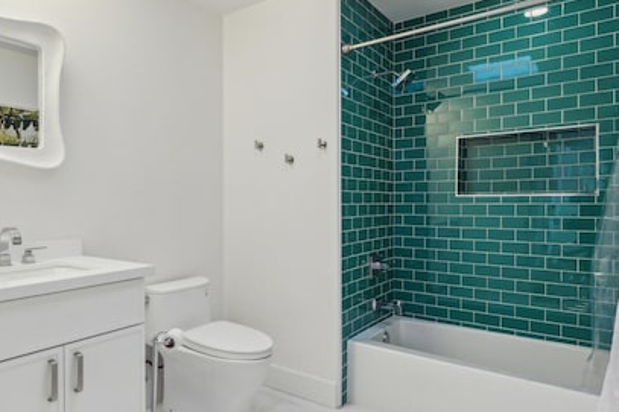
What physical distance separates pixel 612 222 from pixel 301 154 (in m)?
1.50

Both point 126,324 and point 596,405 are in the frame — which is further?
point 596,405

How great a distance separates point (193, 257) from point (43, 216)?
0.99 metres

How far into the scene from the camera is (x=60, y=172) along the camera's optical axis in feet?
6.08

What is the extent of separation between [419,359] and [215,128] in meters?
1.86

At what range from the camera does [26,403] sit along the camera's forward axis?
1227 mm

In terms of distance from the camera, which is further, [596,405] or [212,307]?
[212,307]

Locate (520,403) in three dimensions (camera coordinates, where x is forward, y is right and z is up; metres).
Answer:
(2.10, 0.95, -0.91)

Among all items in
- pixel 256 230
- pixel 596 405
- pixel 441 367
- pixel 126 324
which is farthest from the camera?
pixel 256 230

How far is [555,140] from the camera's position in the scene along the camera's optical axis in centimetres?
272

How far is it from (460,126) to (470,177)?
34cm

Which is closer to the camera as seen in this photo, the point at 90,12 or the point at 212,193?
the point at 90,12

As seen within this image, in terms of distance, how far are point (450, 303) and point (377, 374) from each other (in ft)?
2.78

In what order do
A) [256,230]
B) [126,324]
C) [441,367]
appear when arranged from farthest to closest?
[256,230]
[441,367]
[126,324]

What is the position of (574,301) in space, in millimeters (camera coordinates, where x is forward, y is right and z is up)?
(2674, 1502, -553)

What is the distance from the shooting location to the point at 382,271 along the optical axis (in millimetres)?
3030

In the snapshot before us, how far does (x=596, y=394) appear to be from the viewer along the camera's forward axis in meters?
1.99

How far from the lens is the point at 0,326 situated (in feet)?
3.82

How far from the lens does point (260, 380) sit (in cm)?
204

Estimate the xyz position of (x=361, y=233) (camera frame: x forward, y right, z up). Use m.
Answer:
(2.72, 0.30, -0.17)

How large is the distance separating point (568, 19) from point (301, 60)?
1539 millimetres

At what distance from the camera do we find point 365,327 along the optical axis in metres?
2.77

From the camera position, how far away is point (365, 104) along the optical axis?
9.14ft
